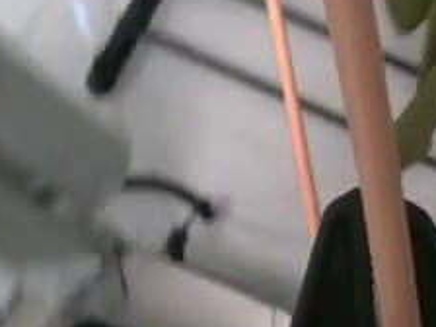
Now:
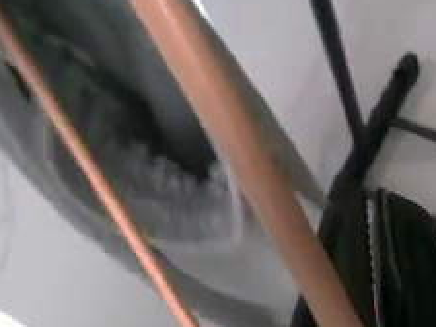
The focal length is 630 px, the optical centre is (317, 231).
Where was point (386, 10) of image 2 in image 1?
out of view
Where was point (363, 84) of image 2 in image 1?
out of view
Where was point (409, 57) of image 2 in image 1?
out of view
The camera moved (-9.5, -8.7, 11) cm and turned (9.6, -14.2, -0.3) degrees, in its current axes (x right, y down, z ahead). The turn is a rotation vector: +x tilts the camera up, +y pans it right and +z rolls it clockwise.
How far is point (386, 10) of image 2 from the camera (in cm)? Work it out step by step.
Same point in image 1: out of view, so can't triangulate
Estimated depth ≈ 123.6 cm
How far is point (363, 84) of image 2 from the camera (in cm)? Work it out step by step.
Same point in image 1: out of view, so can't triangulate
Estimated depth ≈ 119.0 cm
